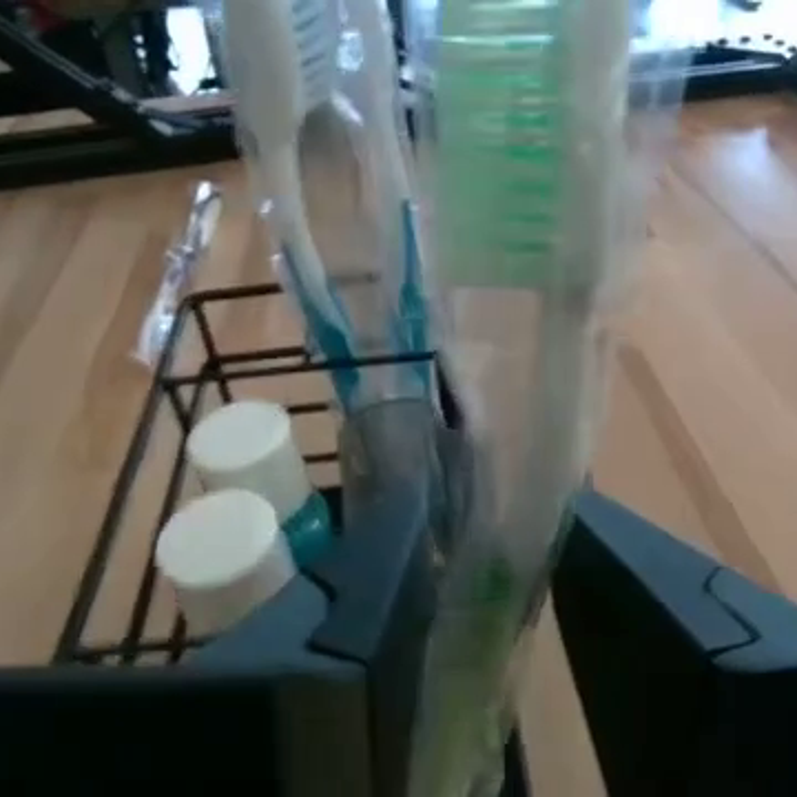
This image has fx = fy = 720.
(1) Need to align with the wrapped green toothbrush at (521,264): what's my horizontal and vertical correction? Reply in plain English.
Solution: Jog 0.0 inches right and 1.6 inches up.
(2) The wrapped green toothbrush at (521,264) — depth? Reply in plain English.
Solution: About 3.4 inches from the camera.
